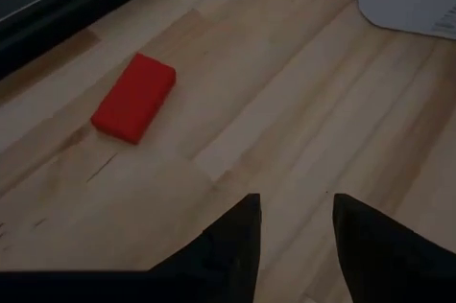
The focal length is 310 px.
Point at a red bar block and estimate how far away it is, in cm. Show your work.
Position in the image: (133, 97)
Edges: (111, 136), (157, 61)
Apparent span = sqrt((157 - 111)**2 + (136 - 61)**2) = 88 px
True span ~ 6.3 cm
Depth = focal length * true span / apparent span = 310 * 6.3 / 88 = 22.2 cm
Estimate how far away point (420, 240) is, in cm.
7.1
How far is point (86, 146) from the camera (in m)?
0.21
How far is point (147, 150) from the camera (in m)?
0.22
